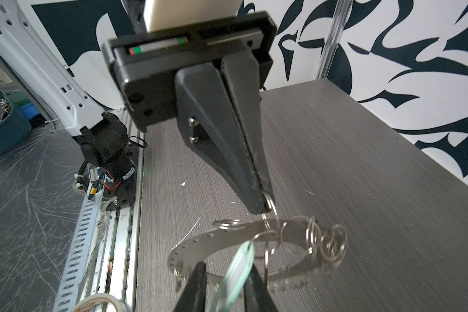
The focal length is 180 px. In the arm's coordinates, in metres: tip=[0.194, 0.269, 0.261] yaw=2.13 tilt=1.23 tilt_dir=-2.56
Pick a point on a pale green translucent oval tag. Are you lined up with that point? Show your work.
Pale green translucent oval tag: pixel (240, 262)
Where the gripper would land if lowered straight down: (223, 270)
Offset right in the picture ≈ 0.009 m
Offset up in the picture ≈ 0.000 m
Picture right, in the arm's axes = (cos(yaw), sin(yaw)) = (cos(2.13), sin(2.13)) = (-0.531, 0.848)
Picture up, in the arm's axes = (-sin(yaw), cos(yaw)) = (-0.848, -0.531)
Move = offset right · picture right + offset up · picture up = 0.009 · (-0.531, 0.848) + 0.000 · (-0.848, -0.531) = (-0.005, 0.008) m
New position = tip + move = (0.194, 0.269) + (-0.005, 0.008) = (0.189, 0.277) m
Length of the move = √((-0.005)² + 0.008²) = 0.009 m
Lined up (within 0.02 m)? 0.009 < 0.02, so yes
